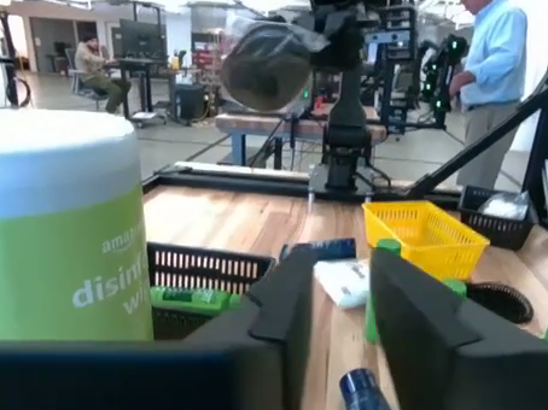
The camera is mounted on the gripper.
Input: What is the lateral distance, with direction, from the gripper tips to the tall white-and-green canister at (x=36, y=234)?
Output: left 5.5 inches
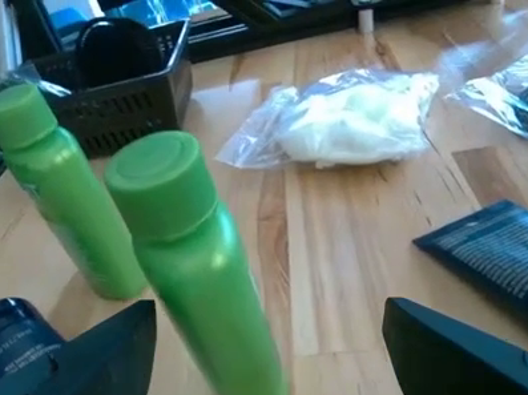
Input: What is the lateral distance, with direction, from the gripper tips to the upright green bottle?
Output: left 0.7 inches
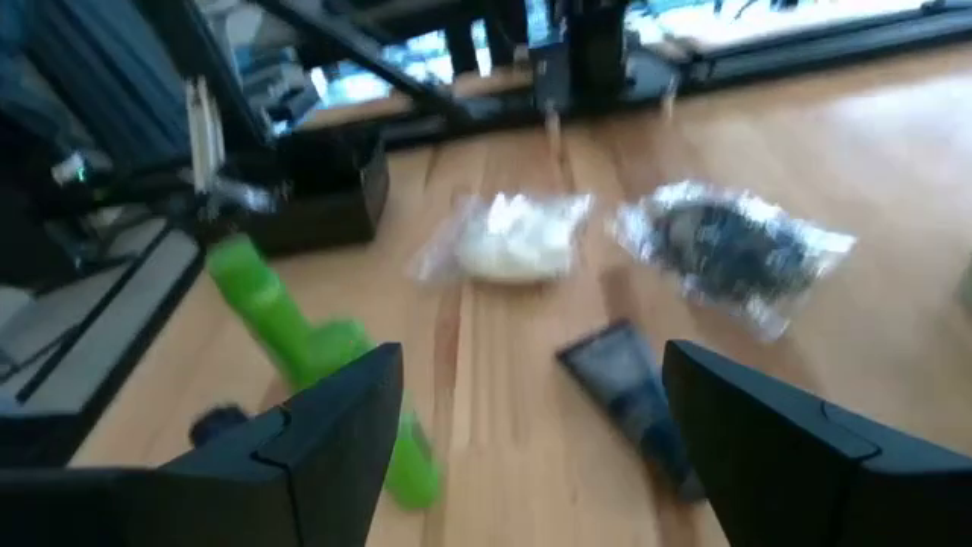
Input: What is the lateral distance, with direction, from the gripper tips to the navy tube at (x=631, y=386)?
Output: right 2.0 inches
